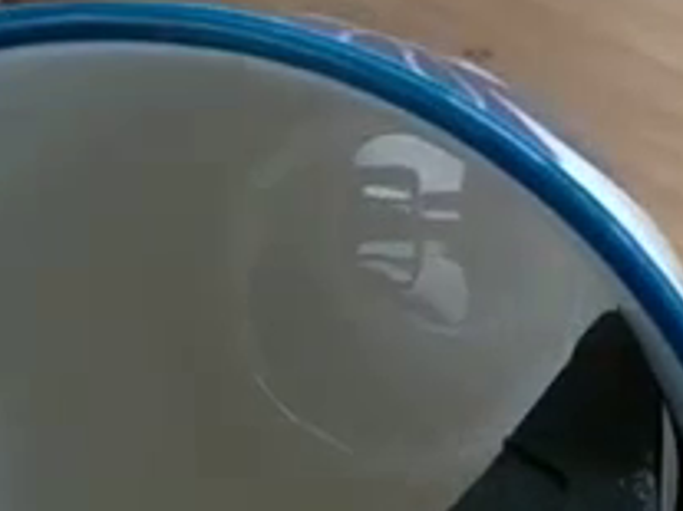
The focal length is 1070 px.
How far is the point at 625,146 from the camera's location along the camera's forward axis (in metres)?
0.187

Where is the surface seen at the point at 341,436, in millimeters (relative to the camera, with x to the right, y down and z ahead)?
(1, 25, 153)

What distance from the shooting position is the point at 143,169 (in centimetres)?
12.3

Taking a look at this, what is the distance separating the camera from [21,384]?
0.135 metres

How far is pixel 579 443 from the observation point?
0.244 ft

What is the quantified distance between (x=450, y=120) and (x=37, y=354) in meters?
0.077

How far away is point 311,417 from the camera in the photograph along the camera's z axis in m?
0.154

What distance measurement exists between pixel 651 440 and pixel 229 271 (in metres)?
0.080

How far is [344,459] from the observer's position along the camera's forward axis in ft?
0.501

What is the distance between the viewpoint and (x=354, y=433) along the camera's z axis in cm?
15.3

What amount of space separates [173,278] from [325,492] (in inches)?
1.40

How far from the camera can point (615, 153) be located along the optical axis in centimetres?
18.7

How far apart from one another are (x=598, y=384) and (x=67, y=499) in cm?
7.9

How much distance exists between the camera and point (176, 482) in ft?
0.478

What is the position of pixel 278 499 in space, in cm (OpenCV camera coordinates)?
(-0.7, 3.2, 14.9)

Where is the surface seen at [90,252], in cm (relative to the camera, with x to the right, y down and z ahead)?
(-2.7, -0.1, 13.1)
